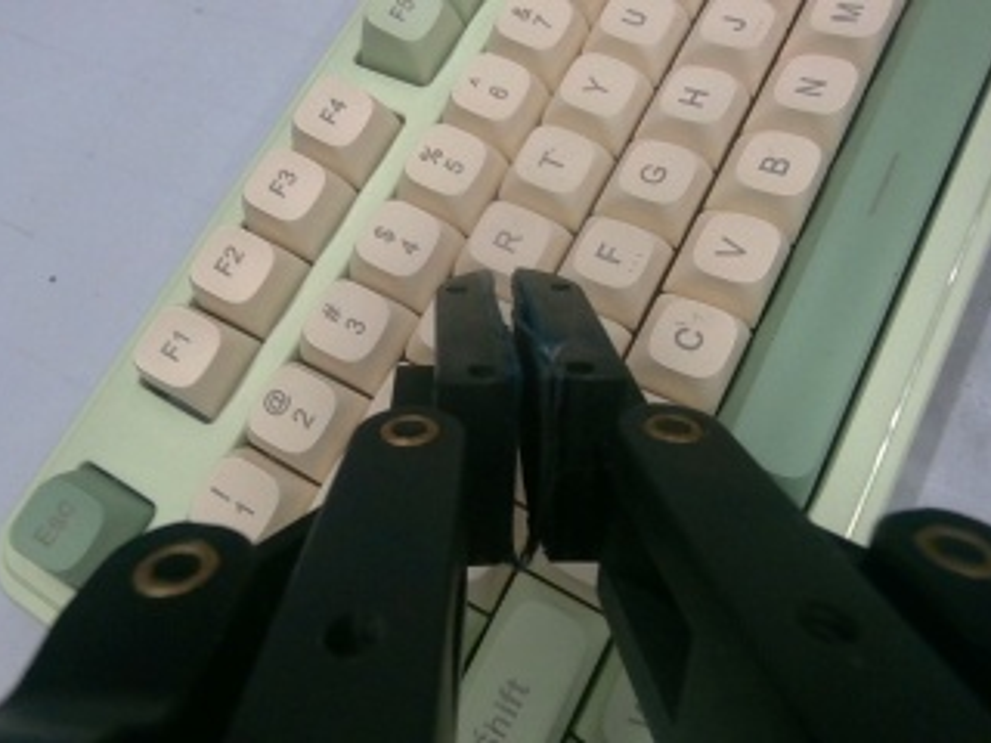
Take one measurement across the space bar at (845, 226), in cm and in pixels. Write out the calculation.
Real span ≈ 1.7 cm
Opposite edges: (811, 212), (908, 253)
Span in pixels = sqrt((908 - 811)^2 + (253 - 212)^2) = 105 px
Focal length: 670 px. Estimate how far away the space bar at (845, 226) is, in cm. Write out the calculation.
Distance from the camera = focal length * real span / span in pixels = 670 * 1.7 / 105 = 10.8 cm
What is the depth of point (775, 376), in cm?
11.1
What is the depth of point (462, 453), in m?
0.074
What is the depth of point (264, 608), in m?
0.062
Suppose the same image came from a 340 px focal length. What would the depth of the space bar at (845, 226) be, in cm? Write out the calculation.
Distance from the camera = focal length * real span / span in pixels = 340 * 1.7 / 105 = 5.5 cm
